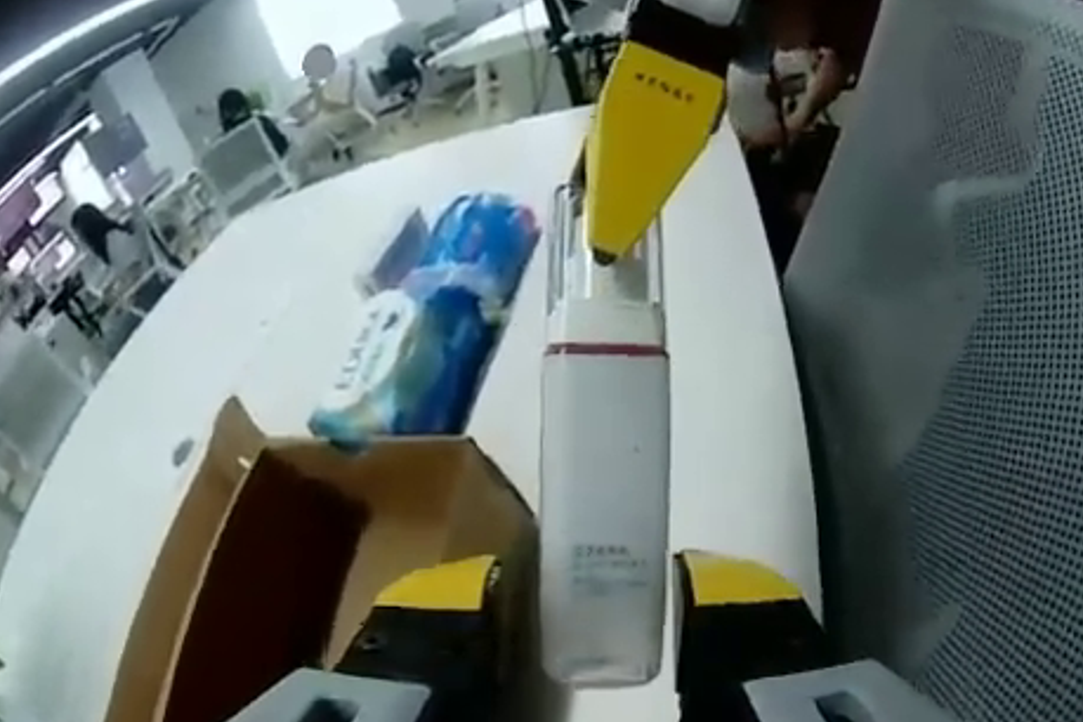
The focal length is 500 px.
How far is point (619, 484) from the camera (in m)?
0.103
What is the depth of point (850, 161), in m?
0.266
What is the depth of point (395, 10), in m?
4.128
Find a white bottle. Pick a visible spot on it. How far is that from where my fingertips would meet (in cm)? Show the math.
Where the fingertips would meet: at (564, 534), depth ≈ 12.4 cm
White bottle: at (607, 338), depth ≈ 10.9 cm
Forward = object depth - fingertip depth = 10.9 - 12.4 = -1.5 cm
Right of the fingertips ≈ 1.0 cm
Down from the fingertips ≈ -5.1 cm
Distance = sqrt(forward^2 + right^2 + down^2) = sqrt((-1.5)^2 + 1.0^2 + (-5.1)^2) = 5.4 cm
